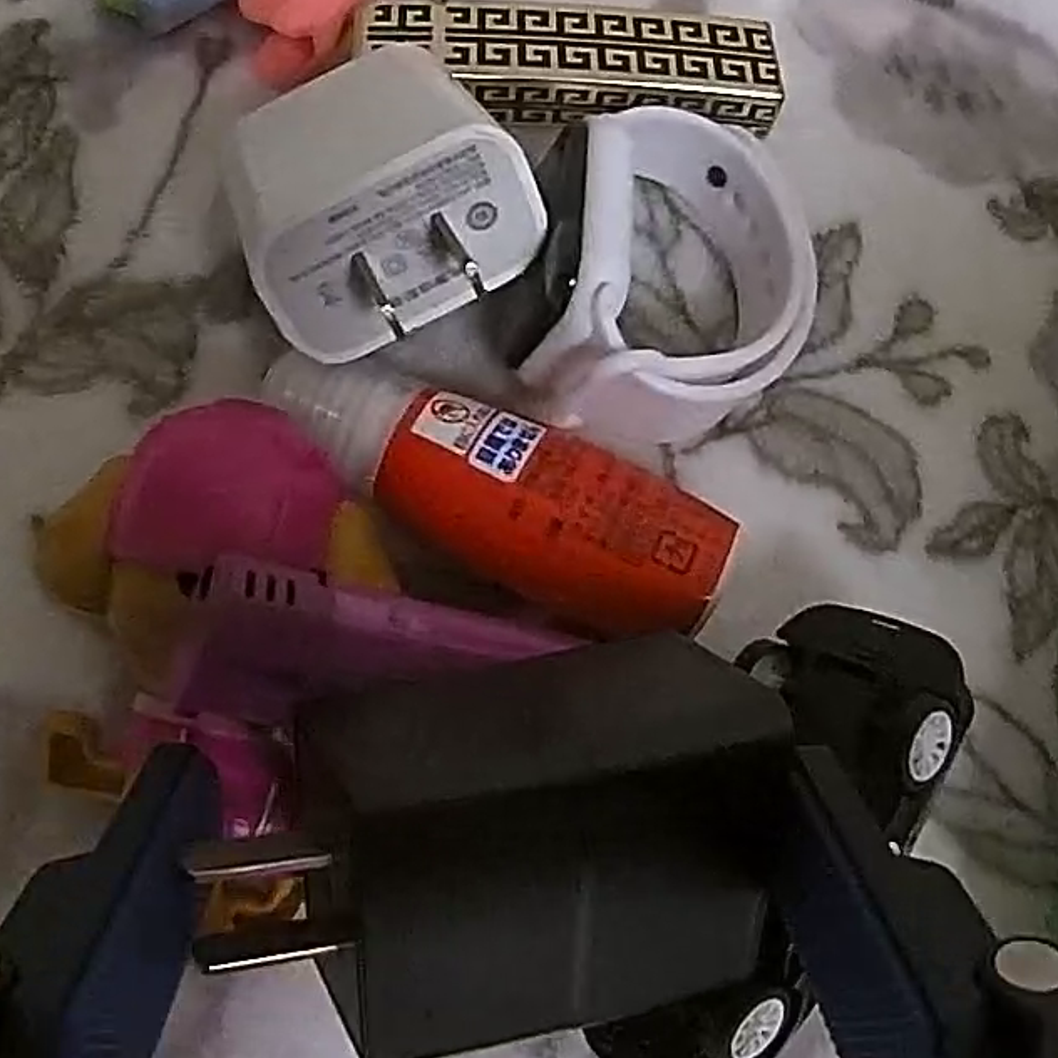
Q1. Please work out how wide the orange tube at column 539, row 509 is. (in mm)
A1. I'd estimate 23 mm.

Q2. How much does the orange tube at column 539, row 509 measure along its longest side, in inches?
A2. Somewhere around 3 in.

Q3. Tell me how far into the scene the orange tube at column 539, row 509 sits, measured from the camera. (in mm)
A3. 144 mm, roughly.

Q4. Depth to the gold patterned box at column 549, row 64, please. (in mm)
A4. About 173 mm from the camera.

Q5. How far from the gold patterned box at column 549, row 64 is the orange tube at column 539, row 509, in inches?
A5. Roughly 3 in in a straight line.

